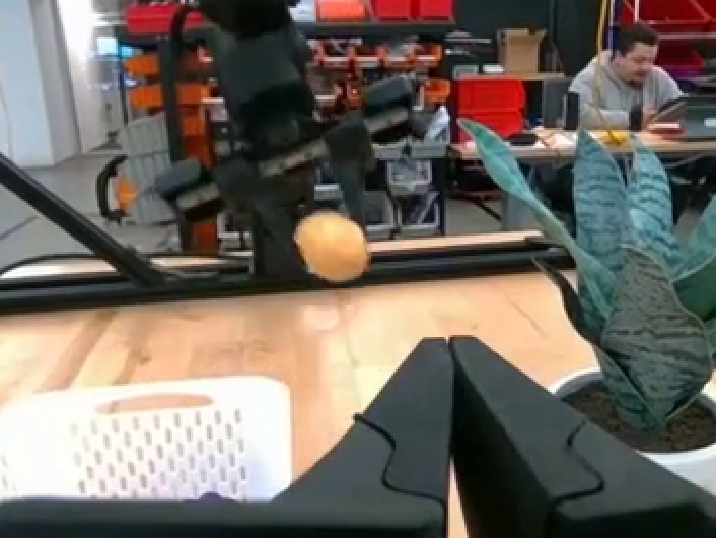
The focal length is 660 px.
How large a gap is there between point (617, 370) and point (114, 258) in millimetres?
536

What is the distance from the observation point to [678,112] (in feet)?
7.92

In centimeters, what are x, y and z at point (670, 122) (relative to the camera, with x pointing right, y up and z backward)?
(121.4, 56.7, -245.4)

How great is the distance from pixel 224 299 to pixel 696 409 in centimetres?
48.8

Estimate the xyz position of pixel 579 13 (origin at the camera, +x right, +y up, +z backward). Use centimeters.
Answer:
(147.0, 169.4, -419.6)

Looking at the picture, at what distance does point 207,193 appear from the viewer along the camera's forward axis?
1.506 feet

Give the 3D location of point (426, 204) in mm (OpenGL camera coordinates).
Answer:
(239, 223, -2219)

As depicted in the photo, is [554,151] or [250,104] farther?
[554,151]

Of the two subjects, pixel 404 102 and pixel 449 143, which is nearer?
pixel 404 102

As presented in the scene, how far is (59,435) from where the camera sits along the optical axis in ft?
1.19

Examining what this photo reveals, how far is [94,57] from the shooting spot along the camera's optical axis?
16.021 ft

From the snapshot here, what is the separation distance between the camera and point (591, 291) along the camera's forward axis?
1.068 ft

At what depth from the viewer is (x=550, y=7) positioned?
4188 mm

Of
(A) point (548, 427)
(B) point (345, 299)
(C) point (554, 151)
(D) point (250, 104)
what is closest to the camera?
(A) point (548, 427)

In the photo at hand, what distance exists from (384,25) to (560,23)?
102.68 inches

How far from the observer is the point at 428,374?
0.288ft

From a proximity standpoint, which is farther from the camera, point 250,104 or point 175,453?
point 250,104

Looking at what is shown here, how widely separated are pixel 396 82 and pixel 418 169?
1780 millimetres

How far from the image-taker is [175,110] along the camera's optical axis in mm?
2283

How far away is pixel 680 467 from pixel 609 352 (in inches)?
2.51

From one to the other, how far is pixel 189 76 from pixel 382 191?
2.600 ft

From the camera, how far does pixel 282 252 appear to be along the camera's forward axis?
2.335 ft

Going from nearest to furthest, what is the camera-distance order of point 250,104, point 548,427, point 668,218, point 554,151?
point 548,427, point 668,218, point 250,104, point 554,151
